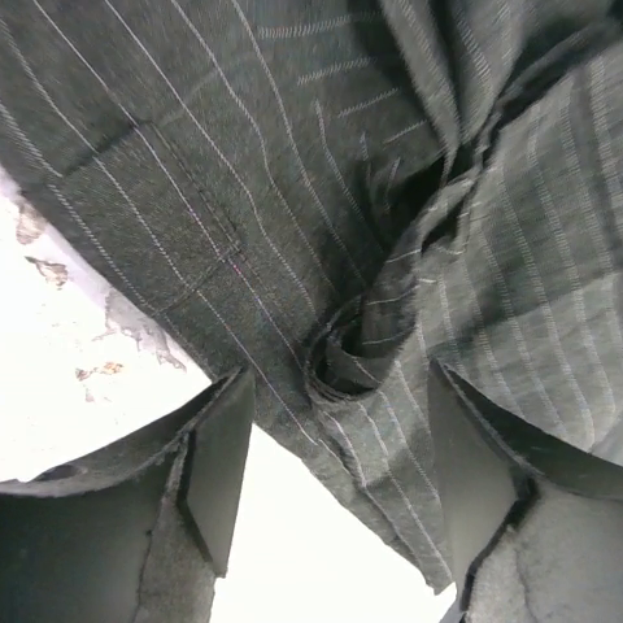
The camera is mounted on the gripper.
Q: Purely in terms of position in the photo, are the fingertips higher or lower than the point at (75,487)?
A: Higher.
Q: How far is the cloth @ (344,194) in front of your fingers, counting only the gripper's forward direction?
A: 4.3 centimetres.
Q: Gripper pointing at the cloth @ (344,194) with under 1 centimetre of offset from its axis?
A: Nope.
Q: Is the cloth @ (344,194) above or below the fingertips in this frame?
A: Above.
